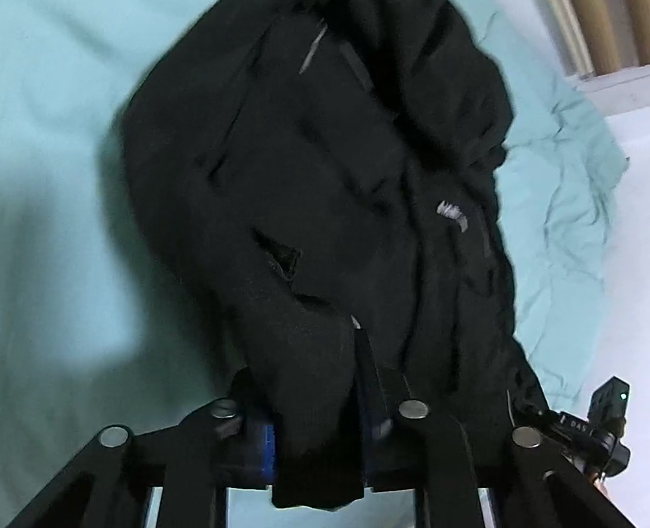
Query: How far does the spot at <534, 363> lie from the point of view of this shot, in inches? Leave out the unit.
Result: 26.0
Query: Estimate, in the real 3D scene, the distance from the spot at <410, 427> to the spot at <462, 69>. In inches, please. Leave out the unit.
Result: 14.9
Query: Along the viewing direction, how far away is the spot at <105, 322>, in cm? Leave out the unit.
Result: 13.0
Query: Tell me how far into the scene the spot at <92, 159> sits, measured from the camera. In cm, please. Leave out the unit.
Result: 13.2
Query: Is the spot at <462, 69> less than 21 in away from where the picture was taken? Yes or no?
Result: yes
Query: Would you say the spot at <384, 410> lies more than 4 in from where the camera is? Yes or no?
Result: no
